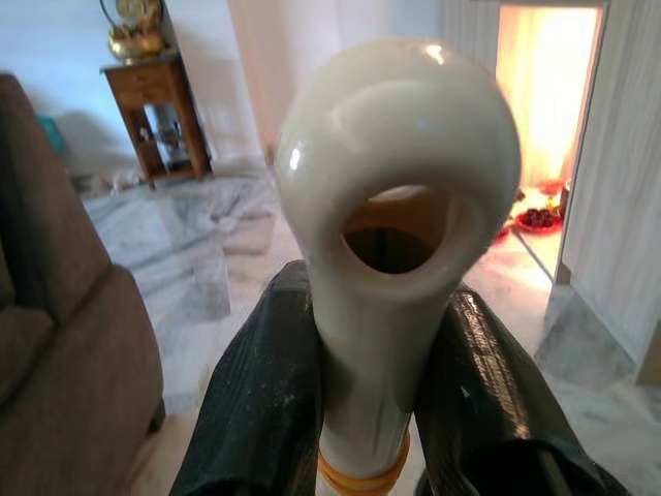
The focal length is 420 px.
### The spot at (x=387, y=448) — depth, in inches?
Close to 3.6 in.

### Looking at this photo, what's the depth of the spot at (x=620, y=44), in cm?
Maybe 86.4 cm.

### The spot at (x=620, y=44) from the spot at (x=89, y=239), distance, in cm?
approx 113.5 cm

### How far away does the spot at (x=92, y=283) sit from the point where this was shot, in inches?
Looks like 31.7 in.

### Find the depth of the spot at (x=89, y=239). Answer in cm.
Approximately 81.6 cm.

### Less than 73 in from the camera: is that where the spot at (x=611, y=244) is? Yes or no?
Yes

